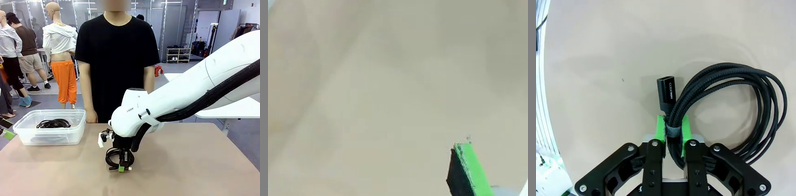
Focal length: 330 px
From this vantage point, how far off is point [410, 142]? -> 37.0 cm.
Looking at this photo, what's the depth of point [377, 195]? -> I'd say 35.4 cm.
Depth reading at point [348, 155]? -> Roughly 35.7 cm.
